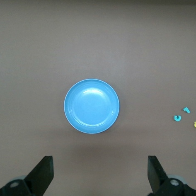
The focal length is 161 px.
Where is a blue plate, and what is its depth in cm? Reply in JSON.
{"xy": [91, 106], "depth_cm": 59.4}
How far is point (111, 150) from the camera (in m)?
0.612
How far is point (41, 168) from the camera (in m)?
0.126
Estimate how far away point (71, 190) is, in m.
0.611
